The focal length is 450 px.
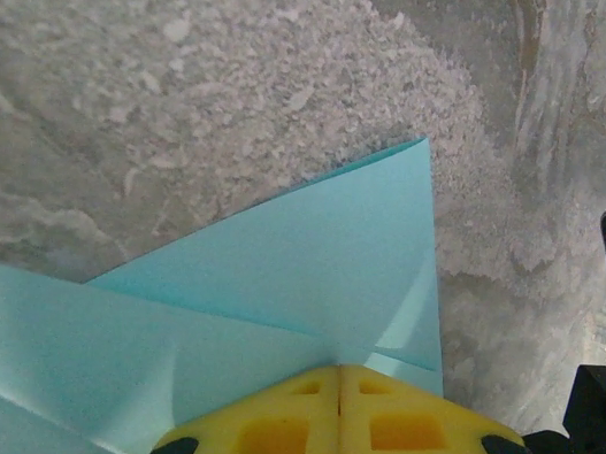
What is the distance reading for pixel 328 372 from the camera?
0.279 ft

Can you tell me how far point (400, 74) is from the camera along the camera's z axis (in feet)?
0.299

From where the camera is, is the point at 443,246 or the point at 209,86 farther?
the point at 443,246

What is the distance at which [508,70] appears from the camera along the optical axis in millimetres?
120

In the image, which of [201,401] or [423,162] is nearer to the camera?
[201,401]

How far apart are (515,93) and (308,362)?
0.095 meters

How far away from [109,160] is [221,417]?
0.041 m

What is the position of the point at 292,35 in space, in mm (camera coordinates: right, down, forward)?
(-2, -31, 72)

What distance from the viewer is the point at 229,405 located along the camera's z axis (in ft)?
0.247

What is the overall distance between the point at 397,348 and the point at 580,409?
0.228ft

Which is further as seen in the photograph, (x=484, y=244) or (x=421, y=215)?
(x=484, y=244)

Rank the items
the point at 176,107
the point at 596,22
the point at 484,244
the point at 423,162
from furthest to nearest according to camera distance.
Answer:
the point at 596,22, the point at 484,244, the point at 423,162, the point at 176,107

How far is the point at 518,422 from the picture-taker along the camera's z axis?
17.7cm

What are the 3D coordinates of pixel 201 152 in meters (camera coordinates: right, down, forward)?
(-0.015, -0.011, 0.066)

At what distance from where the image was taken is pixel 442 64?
100 mm

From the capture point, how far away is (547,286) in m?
0.171

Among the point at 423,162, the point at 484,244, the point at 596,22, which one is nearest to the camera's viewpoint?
the point at 423,162

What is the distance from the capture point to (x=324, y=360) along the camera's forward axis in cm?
9.1

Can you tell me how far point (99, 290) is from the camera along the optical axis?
6.0 cm

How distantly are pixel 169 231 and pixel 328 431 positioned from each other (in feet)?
0.120

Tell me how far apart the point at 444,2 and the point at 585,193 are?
0.127 metres

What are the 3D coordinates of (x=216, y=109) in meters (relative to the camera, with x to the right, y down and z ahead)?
(-0.013, -0.017, 0.066)
